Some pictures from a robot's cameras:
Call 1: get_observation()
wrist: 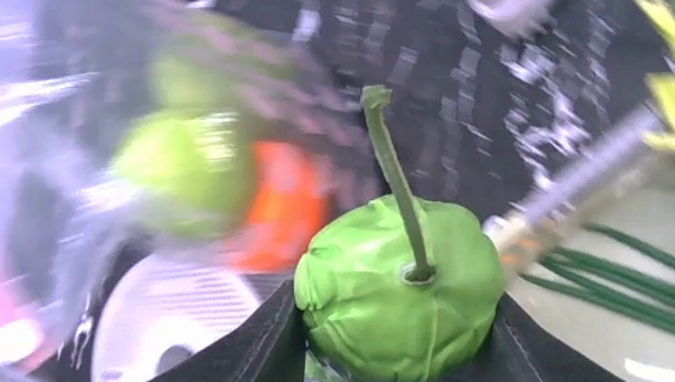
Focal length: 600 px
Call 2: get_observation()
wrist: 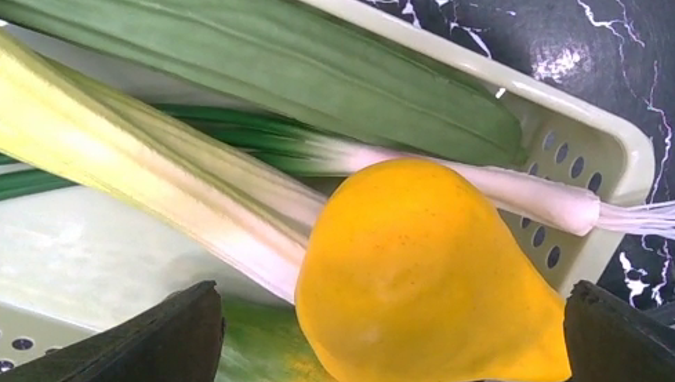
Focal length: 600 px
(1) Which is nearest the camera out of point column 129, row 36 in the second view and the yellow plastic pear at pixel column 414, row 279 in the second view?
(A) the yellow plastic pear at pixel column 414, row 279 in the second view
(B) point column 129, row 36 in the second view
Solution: (A) the yellow plastic pear at pixel column 414, row 279 in the second view
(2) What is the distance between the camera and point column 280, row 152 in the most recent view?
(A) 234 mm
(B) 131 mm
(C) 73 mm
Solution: (A) 234 mm
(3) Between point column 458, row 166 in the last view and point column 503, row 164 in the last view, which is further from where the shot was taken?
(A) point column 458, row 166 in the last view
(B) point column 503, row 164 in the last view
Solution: (B) point column 503, row 164 in the last view
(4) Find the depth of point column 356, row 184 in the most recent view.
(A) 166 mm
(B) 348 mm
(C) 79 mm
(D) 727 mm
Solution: (A) 166 mm
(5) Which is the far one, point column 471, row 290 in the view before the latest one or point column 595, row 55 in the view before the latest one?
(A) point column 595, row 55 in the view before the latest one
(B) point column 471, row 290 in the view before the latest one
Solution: (A) point column 595, row 55 in the view before the latest one
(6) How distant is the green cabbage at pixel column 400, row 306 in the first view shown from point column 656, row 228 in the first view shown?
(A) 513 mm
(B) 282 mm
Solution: (B) 282 mm
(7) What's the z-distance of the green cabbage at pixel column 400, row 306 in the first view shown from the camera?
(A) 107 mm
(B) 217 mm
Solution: (A) 107 mm
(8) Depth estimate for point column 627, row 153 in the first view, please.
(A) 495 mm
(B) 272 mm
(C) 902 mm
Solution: (B) 272 mm
